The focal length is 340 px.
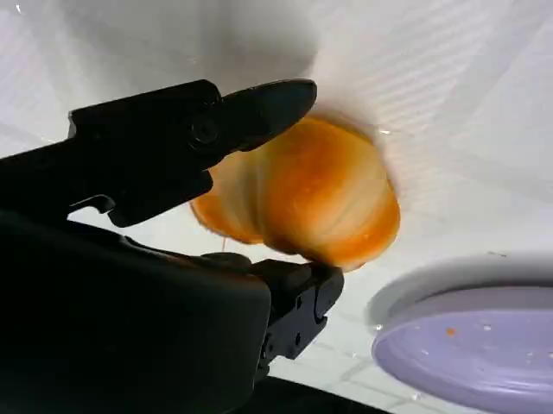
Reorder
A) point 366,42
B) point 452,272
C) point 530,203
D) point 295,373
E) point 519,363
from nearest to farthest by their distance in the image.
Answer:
point 366,42 → point 530,203 → point 452,272 → point 519,363 → point 295,373

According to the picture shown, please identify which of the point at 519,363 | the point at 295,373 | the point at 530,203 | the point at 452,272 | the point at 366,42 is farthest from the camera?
the point at 295,373

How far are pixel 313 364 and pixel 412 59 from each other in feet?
1.199

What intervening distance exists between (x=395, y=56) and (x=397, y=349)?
23.4 centimetres

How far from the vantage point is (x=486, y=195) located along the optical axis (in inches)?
6.16

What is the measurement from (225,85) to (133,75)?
0.148 ft

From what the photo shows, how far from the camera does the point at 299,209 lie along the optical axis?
0.131 meters

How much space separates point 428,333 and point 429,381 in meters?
0.070

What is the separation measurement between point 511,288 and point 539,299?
0.047 feet

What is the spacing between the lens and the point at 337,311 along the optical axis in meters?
0.282

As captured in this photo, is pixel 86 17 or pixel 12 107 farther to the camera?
pixel 12 107

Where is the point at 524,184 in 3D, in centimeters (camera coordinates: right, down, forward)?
(10.9, -1.2, 14.8)

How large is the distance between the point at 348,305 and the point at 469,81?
19.2 cm

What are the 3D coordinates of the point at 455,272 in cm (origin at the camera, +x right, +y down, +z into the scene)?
(10.8, 3.8, 20.3)

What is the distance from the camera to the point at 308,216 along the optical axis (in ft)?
0.429

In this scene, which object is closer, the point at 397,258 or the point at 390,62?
the point at 390,62

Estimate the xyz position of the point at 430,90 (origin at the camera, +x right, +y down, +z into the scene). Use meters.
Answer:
(0.059, -0.046, 0.128)

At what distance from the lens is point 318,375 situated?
43.0 centimetres

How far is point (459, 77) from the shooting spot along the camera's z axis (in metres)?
0.122

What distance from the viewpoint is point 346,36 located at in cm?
12.1

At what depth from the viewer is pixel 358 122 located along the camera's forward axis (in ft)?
0.478

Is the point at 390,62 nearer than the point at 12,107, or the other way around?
the point at 390,62

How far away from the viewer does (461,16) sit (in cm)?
10.8
